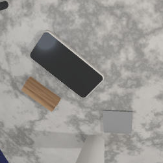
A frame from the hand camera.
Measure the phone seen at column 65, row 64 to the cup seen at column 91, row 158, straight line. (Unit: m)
0.198

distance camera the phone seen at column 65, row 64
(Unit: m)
0.377

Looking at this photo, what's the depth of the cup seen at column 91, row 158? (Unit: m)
0.387

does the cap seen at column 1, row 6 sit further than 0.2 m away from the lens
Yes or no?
Yes.

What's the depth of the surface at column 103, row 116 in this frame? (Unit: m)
0.421

